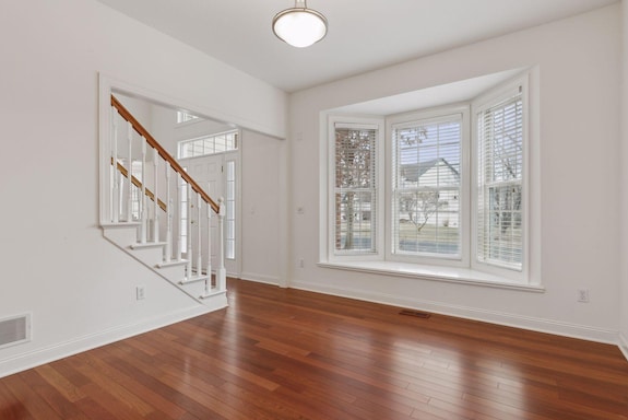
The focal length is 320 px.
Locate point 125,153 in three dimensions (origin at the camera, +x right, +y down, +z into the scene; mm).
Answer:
(-3967, -1178, 6681)

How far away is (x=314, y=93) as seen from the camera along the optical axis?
14.7 ft

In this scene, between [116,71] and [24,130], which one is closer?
[24,130]

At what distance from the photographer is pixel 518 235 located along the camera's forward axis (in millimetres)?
3236

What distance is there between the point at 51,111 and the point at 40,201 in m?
0.69

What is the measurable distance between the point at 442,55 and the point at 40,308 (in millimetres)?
4337

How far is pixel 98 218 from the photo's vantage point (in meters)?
2.62

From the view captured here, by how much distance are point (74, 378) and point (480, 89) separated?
451 centimetres

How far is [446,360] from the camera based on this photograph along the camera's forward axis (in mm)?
2370

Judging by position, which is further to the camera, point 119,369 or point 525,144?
point 525,144

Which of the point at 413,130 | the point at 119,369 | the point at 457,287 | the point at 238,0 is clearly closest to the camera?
the point at 119,369

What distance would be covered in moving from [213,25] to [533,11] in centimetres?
284

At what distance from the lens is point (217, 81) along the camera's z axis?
3635 millimetres

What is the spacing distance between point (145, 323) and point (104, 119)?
1841 millimetres

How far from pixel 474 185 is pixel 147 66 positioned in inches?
148

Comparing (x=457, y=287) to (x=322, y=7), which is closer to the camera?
(x=322, y=7)

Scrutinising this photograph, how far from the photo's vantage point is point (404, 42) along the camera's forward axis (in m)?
3.30

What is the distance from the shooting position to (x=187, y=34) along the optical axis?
3147 mm

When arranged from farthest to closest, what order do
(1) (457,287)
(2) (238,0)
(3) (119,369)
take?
(1) (457,287), (2) (238,0), (3) (119,369)

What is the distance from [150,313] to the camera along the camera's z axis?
2999mm

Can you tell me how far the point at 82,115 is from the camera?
8.40 feet

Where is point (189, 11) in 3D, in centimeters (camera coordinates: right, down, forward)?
(-108, -172, 279)

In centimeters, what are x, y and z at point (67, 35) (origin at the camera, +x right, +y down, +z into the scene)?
(-192, -135, 248)
